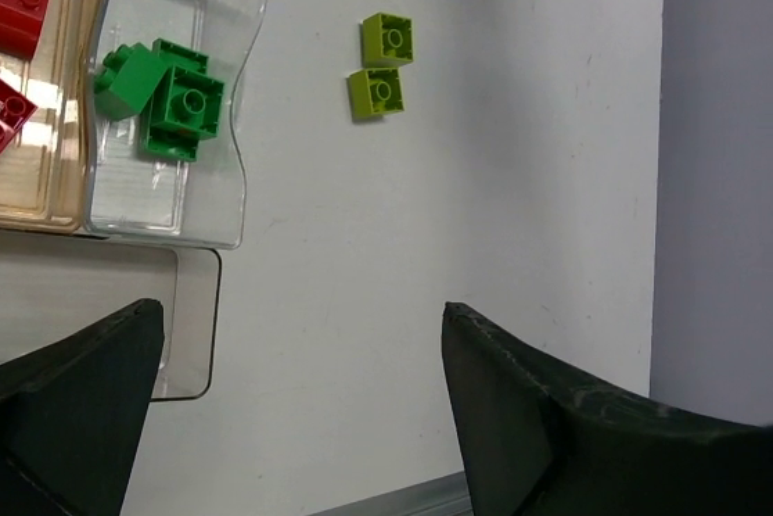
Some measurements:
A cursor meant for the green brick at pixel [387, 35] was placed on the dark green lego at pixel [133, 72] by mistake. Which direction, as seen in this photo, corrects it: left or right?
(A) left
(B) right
B
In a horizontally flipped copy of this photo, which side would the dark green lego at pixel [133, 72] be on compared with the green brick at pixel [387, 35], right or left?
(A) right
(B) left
A
